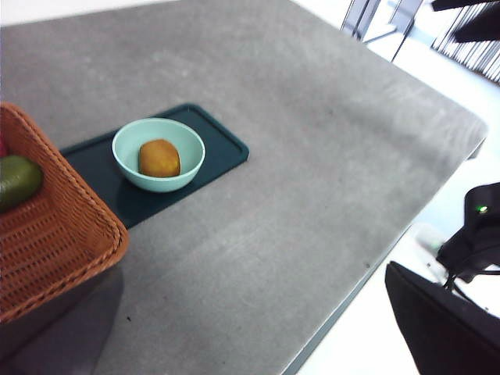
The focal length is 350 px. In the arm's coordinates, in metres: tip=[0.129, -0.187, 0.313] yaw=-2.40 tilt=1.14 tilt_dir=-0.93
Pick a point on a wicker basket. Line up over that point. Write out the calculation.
Wicker basket: pixel (61, 237)
Where the gripper would land: below the picture
Offset right in the picture ~ -0.177 m
Offset up in the picture ~ 0.185 m
Picture right, in the arm's axes = (cos(yaw), sin(yaw)) = (cos(-2.40), sin(-2.40)) = (-0.737, -0.675)
Picture up, in the arm's axes = (-sin(yaw), cos(yaw)) = (0.675, -0.737)
Move = offset right * picture right + offset up * picture up = -0.177 * (-0.737, -0.675) + 0.185 * (0.675, -0.737) = (0.255, -0.017) m
Goal = tip + move = (0.129, -0.187) + (0.255, -0.017) = (0.384, -0.204) m
Distance to move = sqrt(0.255**2 + (-0.017)**2) = 0.256 m
Lined up to begin with (within 0.02 m)? 0.256 >= 0.02, so no
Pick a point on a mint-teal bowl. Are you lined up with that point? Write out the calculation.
Mint-teal bowl: pixel (139, 132)
Where the gripper would land: below the picture
Offset right in the picture ~ -0.124 m
Offset up in the picture ~ 0.353 m
Picture right, in the arm's axes = (cos(yaw), sin(yaw)) = (cos(-2.40), sin(-2.40)) = (-0.737, -0.675)
Picture up, in the arm's axes = (-sin(yaw), cos(yaw)) = (0.675, -0.737)
Move = offset right * picture right + offset up * picture up = -0.124 * (-0.737, -0.675) + 0.353 * (0.675, -0.737) = (0.330, -0.176) m
Goal = tip + move = (0.129, -0.187) + (0.330, -0.176) = (0.459, -0.363) m
Distance to move = sqrt(0.330**2 + (-0.176)**2) = 0.374 m
Lined up (within 0.02 m)? 0.374 >= 0.02, so no
